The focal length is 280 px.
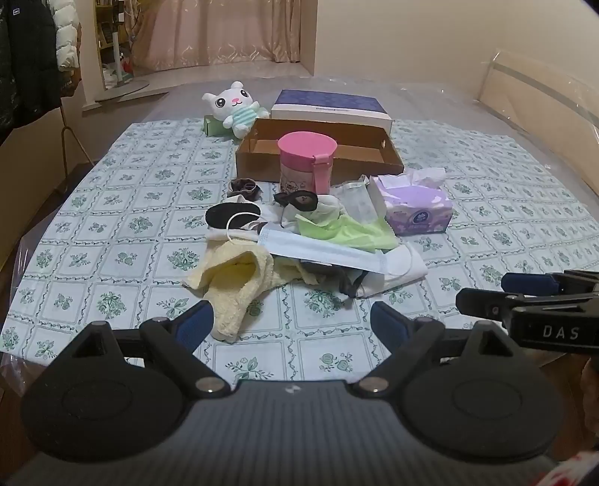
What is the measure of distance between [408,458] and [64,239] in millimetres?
605

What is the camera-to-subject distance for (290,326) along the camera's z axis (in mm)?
338

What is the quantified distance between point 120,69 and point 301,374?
6.540 ft

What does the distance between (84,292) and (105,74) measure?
193.9 cm

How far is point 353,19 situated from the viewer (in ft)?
3.902

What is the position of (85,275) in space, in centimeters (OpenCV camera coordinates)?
(-33.6, 6.4, 36.1)

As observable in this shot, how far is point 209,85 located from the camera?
48.48 inches

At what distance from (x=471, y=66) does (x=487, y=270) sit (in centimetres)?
179.9

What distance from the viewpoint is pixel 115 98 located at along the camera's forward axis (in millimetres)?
1312

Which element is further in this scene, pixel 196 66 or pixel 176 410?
pixel 196 66

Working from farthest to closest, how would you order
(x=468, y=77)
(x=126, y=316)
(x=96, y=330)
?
1. (x=468, y=77)
2. (x=126, y=316)
3. (x=96, y=330)

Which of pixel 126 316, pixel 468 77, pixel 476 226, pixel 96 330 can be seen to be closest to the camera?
pixel 96 330

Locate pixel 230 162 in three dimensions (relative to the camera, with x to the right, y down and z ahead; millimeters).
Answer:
(-144, -173, 629)

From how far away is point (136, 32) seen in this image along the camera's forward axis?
5.078ft

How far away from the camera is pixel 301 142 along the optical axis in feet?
1.385

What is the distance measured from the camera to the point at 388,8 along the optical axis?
1131 millimetres

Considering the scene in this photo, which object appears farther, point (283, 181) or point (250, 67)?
point (250, 67)

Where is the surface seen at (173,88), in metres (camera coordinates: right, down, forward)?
(-0.684, -0.857, 1.340)

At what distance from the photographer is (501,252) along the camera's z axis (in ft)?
1.413

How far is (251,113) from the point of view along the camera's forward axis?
70.1 cm

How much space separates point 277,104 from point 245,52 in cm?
158.5

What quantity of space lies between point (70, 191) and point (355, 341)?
187.5 cm
